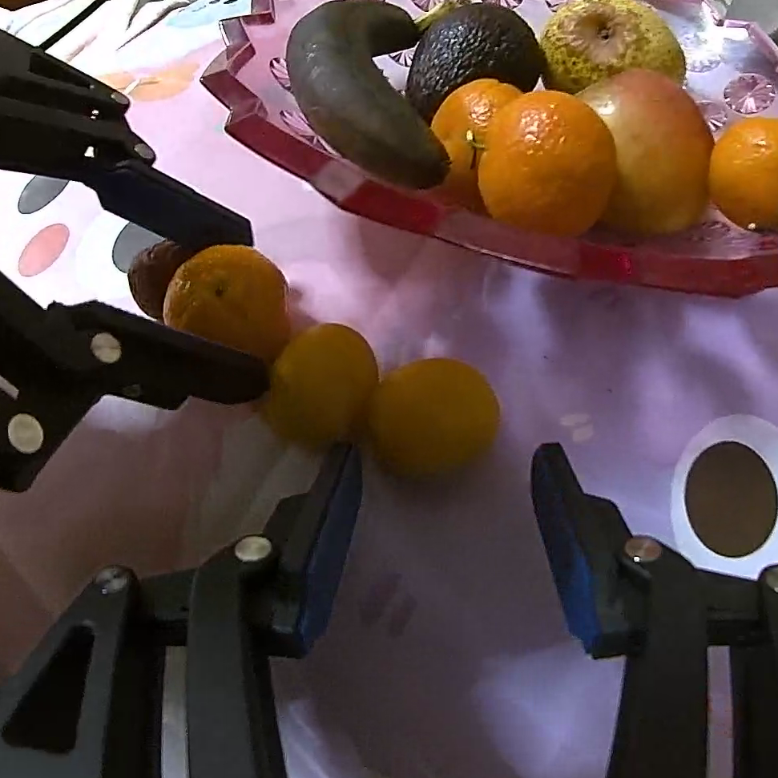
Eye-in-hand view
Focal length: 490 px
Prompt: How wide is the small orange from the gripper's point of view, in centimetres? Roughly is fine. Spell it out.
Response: Three centimetres.

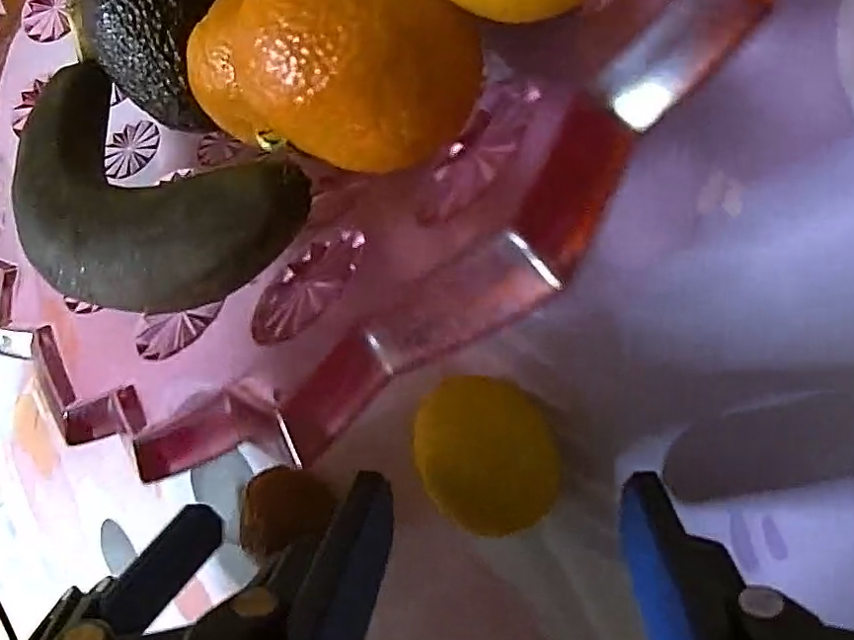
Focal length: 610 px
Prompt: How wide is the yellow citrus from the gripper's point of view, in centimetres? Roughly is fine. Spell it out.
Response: Three centimetres.

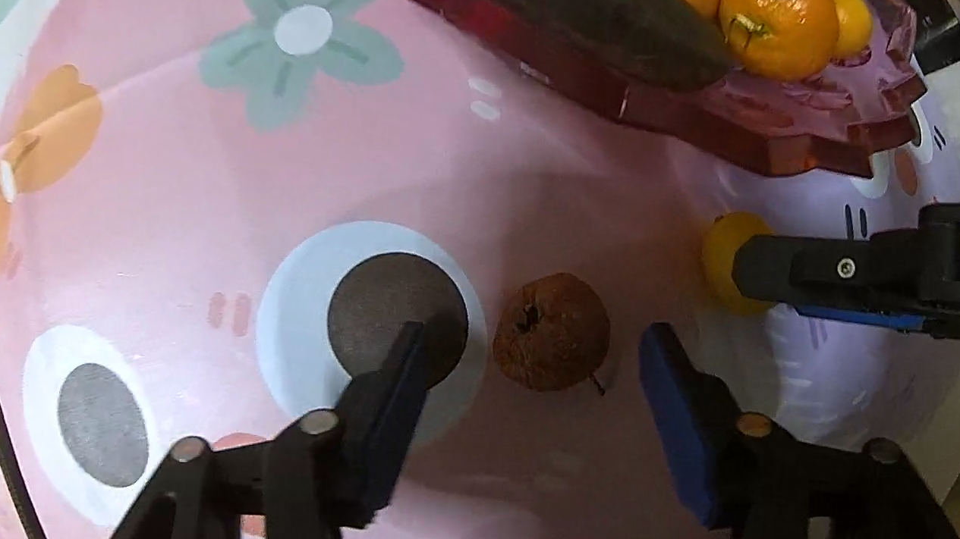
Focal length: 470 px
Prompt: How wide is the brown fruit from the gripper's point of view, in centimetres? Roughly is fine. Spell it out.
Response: Three centimetres.

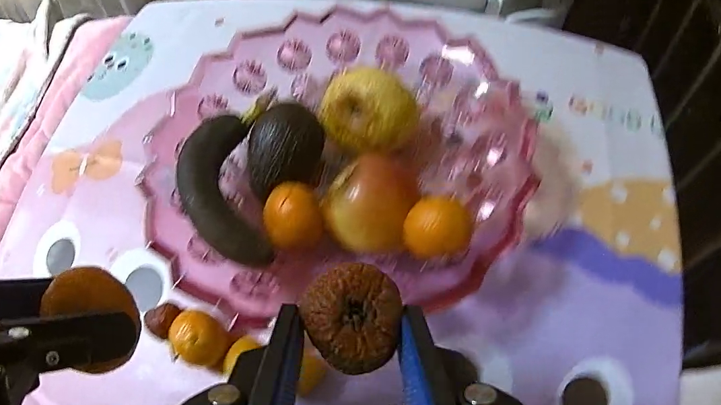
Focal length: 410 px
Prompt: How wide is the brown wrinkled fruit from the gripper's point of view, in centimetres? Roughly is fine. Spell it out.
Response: Three centimetres.

